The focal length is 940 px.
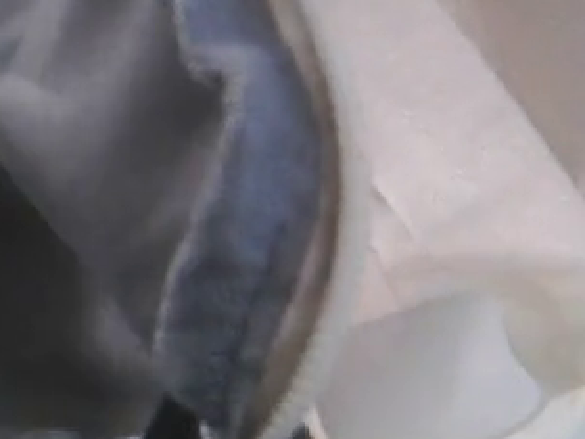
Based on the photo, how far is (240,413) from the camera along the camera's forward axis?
0.106m

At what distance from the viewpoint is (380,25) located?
8.73 inches

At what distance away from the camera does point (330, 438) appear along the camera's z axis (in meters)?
0.284

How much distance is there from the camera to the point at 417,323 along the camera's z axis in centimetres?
28.5

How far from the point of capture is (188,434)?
0.333ft

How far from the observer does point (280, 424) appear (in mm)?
104

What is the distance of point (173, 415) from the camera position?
10.7 centimetres

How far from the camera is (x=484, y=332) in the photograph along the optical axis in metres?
0.280

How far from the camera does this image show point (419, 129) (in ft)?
0.747
